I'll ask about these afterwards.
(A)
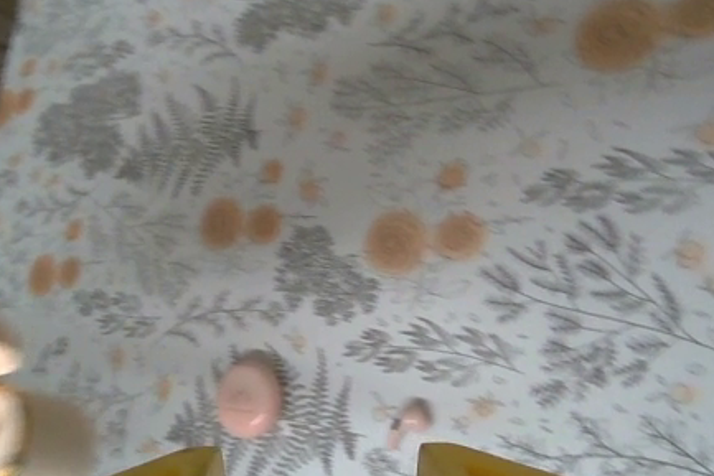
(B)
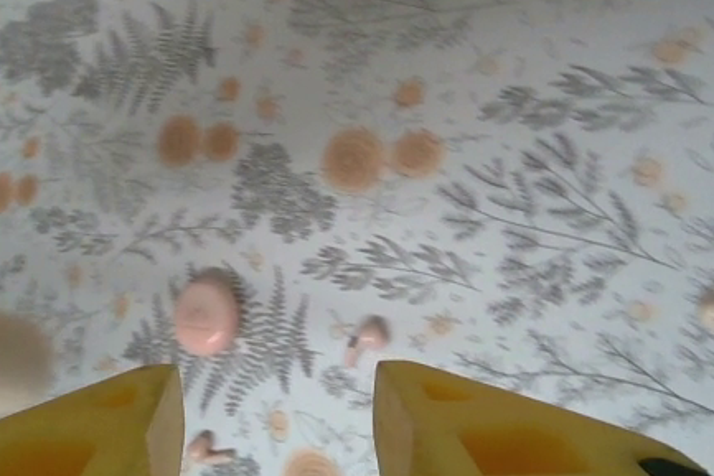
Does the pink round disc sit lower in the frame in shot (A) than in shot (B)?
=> Yes
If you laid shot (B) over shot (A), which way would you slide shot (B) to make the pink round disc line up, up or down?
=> Down
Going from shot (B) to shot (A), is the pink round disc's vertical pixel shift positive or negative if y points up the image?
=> Negative
